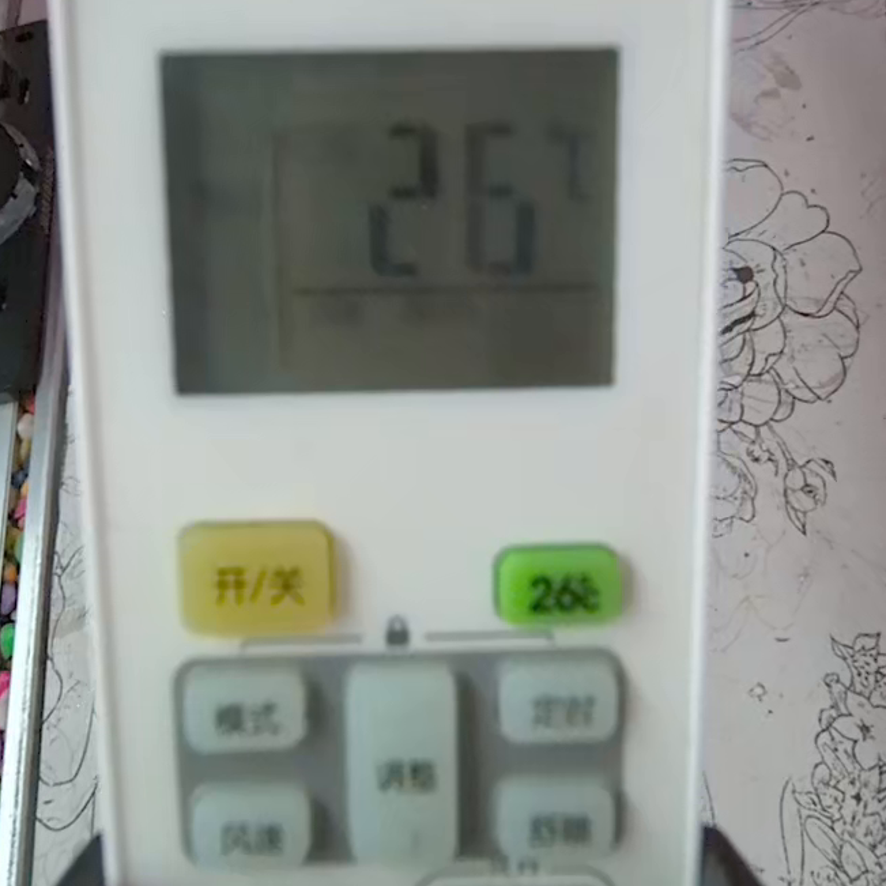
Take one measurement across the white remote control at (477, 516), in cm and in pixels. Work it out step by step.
Real size ~ 5.3 cm
Opposite edges: (88, 537), (709, 504)
Size in pixels = sqrt((709 - 88)**2 + (537 - 504)**2) = 622 px
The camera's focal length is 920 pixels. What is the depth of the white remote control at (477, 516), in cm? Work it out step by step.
Depth = focal length * real size / size in pixels = 920 * 5.3 / 622 = 7.8 cm
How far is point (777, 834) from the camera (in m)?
0.265
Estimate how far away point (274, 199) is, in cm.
7.4
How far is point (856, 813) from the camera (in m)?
0.263
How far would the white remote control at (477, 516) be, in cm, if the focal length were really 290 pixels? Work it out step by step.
Depth = focal length * real size / size in pixels = 290 * 5.3 / 622 = 2.5 cm
